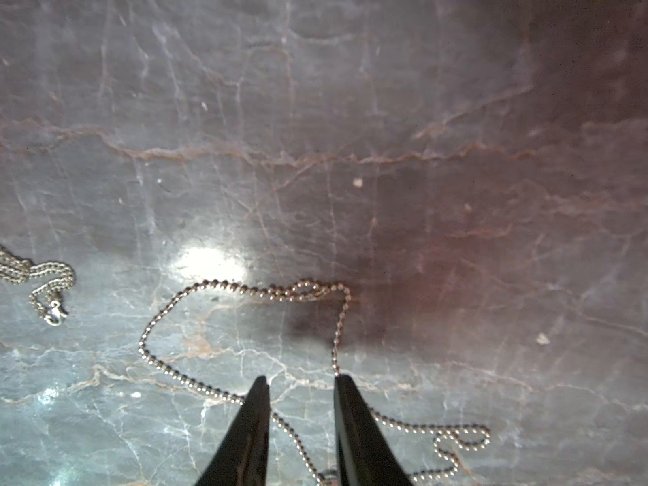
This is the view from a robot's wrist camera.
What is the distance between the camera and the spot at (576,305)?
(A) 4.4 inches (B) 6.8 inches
(A) 4.4 inches
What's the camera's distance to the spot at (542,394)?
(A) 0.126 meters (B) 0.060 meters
(A) 0.126 meters
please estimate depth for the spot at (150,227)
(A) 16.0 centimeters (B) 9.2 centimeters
(B) 9.2 centimeters
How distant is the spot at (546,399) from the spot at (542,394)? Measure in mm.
4 millimeters.
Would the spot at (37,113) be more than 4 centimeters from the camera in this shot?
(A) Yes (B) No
(A) Yes
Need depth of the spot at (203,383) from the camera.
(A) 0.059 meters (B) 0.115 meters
(B) 0.115 meters
